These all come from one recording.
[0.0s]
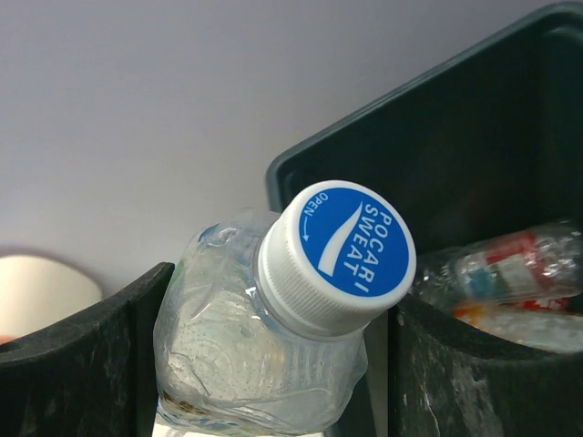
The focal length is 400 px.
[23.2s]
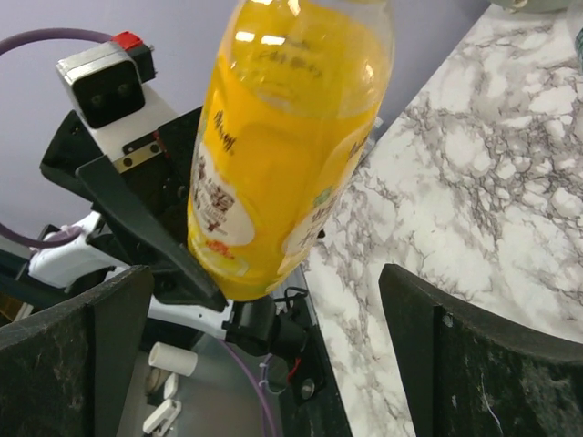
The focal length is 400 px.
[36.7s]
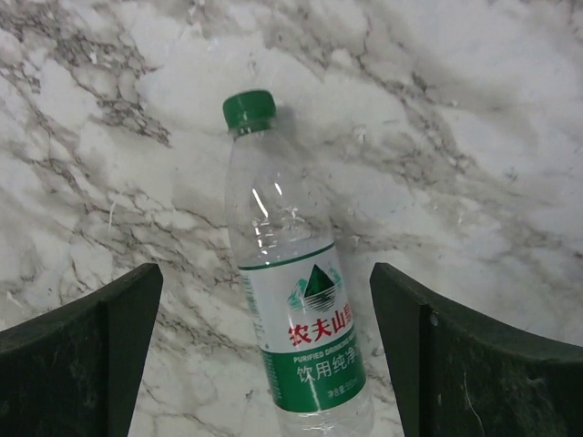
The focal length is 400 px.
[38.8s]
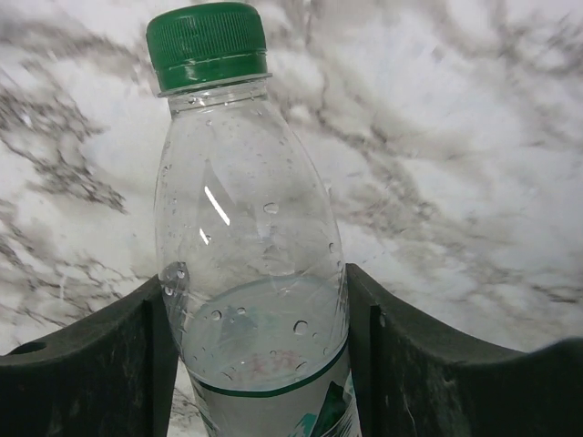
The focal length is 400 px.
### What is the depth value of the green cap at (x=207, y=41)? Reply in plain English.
The scene depth at the green cap at (x=207, y=41) is 103 millimeters.

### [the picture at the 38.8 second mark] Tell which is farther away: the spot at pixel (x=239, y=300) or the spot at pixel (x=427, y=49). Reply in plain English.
Between the spot at pixel (x=239, y=300) and the spot at pixel (x=427, y=49), the greater distance from the camera belongs to the spot at pixel (x=427, y=49).

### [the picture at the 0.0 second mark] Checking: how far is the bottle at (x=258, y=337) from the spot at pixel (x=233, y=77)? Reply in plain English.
Measured point to point, the bottle at (x=258, y=337) and the spot at pixel (x=233, y=77) are 379 millimeters apart.

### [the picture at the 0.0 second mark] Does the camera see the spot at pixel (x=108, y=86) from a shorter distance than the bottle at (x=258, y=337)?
no

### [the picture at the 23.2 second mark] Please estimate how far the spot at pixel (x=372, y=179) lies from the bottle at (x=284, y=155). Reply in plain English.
The spot at pixel (x=372, y=179) and the bottle at (x=284, y=155) sit about 633 millimeters from each other.

